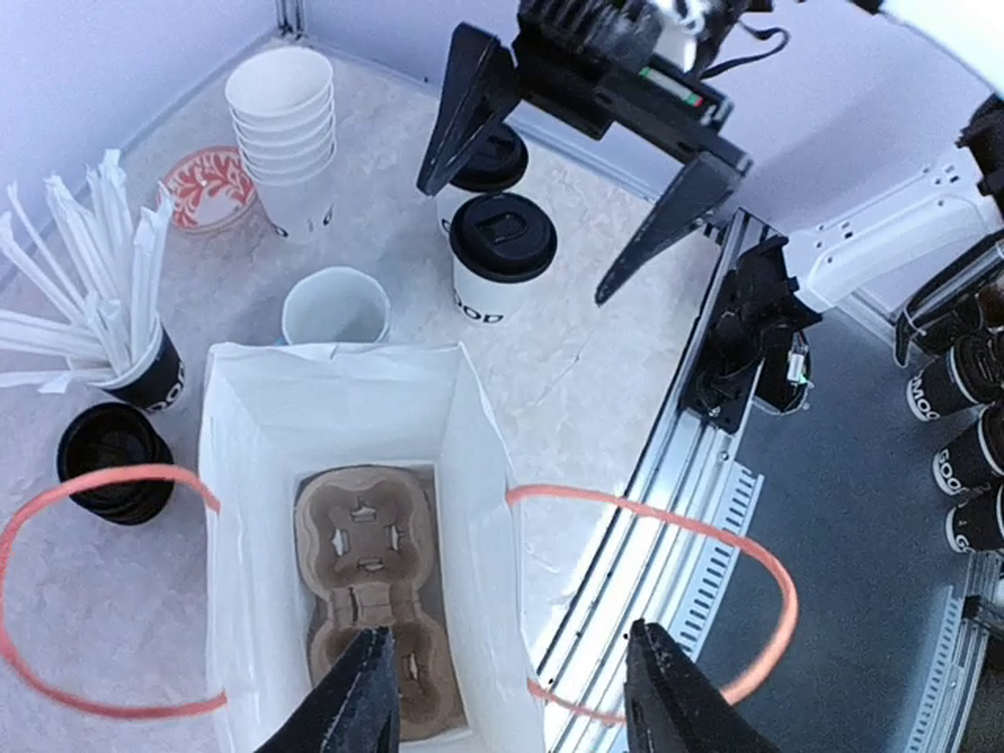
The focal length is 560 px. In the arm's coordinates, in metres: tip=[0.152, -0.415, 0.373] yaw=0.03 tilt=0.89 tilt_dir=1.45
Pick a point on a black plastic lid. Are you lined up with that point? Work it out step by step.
Black plastic lid: pixel (496, 165)
Spot straight below the gripper: (432, 623)
Offset right in the image ≈ 0.039 m
Offset up in the image ≈ 0.366 m
Image right, in the arm's axes = (cos(yaw), sin(yaw)) = (cos(0.03), sin(0.03)) = (1.000, 0.030)
Image up, in the arm's axes = (-sin(yaw), cos(yaw)) = (-0.030, 1.000)
Move = offset right × image right + offset up × image up = 0.039 × (1.000, 0.030) + 0.366 × (-0.030, 1.000) = (0.028, 0.367) m
Goal = tip + move = (0.152, -0.415) + (0.028, 0.367) = (0.180, -0.048) m
Distance to move = √(0.028² + 0.367²) = 0.368 m
Lined up (within 0.02 m)? 0.368 ≥ 0.02, so no
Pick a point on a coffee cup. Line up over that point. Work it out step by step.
Coffee cup: pixel (504, 239)
Spot straight below the gripper: (432, 623)
Offset right in the image ≈ 0.045 m
Offset up in the image ≈ 0.284 m
Image right, in the arm's axes = (cos(yaw), sin(yaw)) = (cos(0.03), sin(0.03)) = (1.000, 0.030)
Image up, in the arm's axes = (-sin(yaw), cos(yaw)) = (-0.030, 1.000)
Move = offset right × image right + offset up × image up = 0.045 × (1.000, 0.030) + 0.284 × (-0.030, 1.000) = (0.036, 0.285) m
Goal = tip + move = (0.152, -0.415) + (0.036, 0.285) = (0.188, -0.130) m
Distance to move = √(0.036² + 0.285²) = 0.287 m
Lined up already (within 0.02 m)? 0.287 ≥ 0.02, so no
